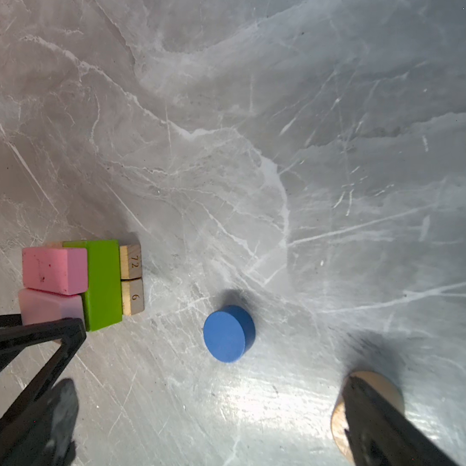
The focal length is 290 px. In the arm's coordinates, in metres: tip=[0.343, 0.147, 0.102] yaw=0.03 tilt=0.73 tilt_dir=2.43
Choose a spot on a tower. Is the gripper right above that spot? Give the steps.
Tower: pixel (101, 283)
Spot straight below the gripper: (291, 320)
Error right in the picture ≈ -0.128 m
Error up in the picture ≈ 0.016 m
Picture right, in the arm's axes = (cos(yaw), sin(yaw)) = (cos(0.03), sin(0.03)) = (1.000, 0.030)
Picture up, in the arm's axes = (-sin(yaw), cos(yaw)) = (-0.030, 1.000)
Move = error right · picture right + error up · picture up = -0.128 · (1.000, 0.030) + 0.016 · (-0.030, 1.000) = (-0.128, 0.012) m
New position = tip + move = (0.343, 0.147) + (-0.128, 0.012) = (0.215, 0.159) m
Length of the move = √((-0.128)² + 0.012²) = 0.129 m
Lined up (within 0.02 m)? 0.129 ≥ 0.02, so no
